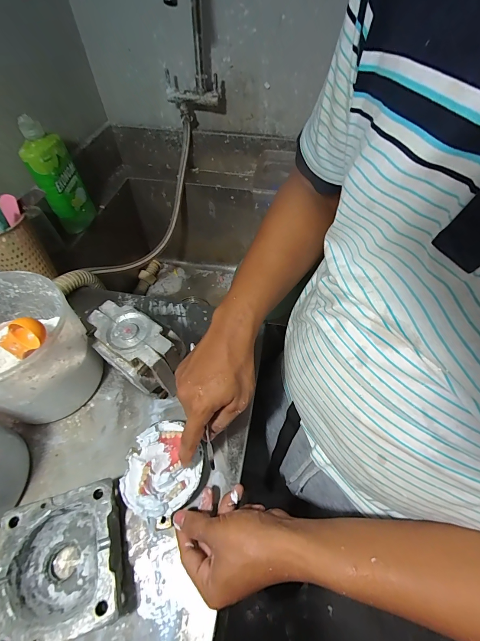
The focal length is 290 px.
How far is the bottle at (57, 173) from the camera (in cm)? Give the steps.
Edges: (20, 115), (88, 226)
Physical size ≈ 26.8 cm
Size in pixels = √((88 - 20)² + (226 - 115)²) = 130 px
Depth = focal length × physical size / size in pixels = 290 × 26.8 / 130 = 59.8 cm
